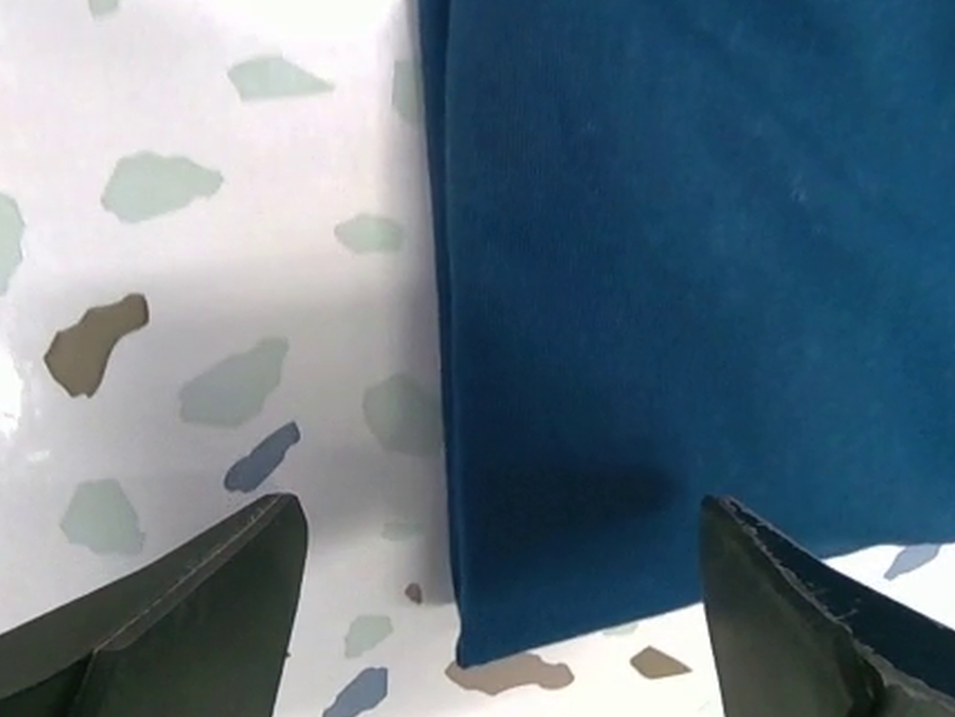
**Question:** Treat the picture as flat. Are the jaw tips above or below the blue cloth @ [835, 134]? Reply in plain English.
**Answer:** The jaw tips appear below the blue cloth @ [835, 134] in the picture.

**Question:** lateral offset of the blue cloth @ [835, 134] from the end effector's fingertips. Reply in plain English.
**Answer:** Relative to the jaws, the side-to-side position of the blue cloth is 6cm right.

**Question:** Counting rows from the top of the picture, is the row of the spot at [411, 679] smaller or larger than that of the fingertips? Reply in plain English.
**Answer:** The row number is larger for the spot at [411, 679].

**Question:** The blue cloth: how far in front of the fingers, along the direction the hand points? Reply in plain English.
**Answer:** Projected onto the approach axis, the distance from the fingertips to the blue cloth comes to 6cm.

